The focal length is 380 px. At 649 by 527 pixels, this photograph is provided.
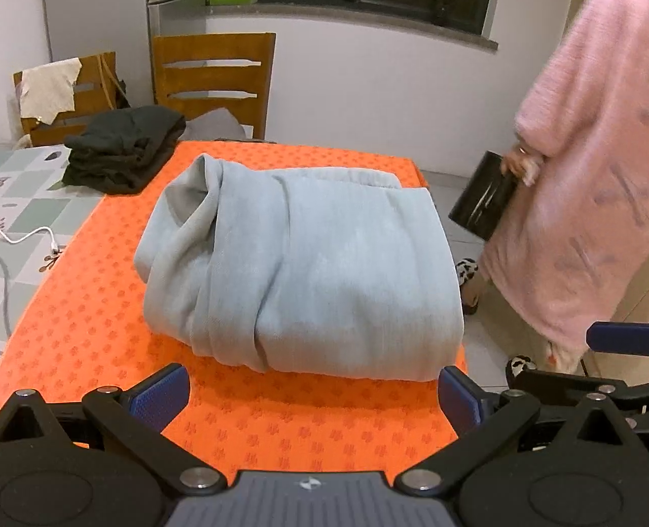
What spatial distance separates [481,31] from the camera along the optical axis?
62.78 inches

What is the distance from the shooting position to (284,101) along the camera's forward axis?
1.810 meters

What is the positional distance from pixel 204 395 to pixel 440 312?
203 millimetres

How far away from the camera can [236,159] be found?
64.8 cm

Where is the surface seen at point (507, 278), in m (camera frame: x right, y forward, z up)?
(0.627, 1.186, -0.047)

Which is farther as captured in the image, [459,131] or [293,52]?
[459,131]

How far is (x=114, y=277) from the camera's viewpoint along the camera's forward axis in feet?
1.368

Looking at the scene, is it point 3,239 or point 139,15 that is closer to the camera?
point 3,239

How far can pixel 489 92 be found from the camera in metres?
1.759

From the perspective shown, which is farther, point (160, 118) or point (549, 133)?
point (549, 133)

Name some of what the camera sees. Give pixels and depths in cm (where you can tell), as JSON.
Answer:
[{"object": "light blue garment", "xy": [307, 272]}, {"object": "wooden chair", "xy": [213, 74], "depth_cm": 109.4}, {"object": "pink robe", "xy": [617, 165], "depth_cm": 73.4}, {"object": "orange cloth", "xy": [83, 323], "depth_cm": 36.2}]

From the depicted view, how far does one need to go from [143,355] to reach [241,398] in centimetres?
12.4

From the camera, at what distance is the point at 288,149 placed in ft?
2.276

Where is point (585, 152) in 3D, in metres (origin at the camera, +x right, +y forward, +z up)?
(0.686, 0.790, 0.296)

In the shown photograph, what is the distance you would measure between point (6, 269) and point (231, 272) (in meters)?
0.430

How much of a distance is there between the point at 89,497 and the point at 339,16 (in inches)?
75.40

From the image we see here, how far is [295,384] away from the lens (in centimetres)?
31.8

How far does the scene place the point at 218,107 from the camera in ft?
3.783
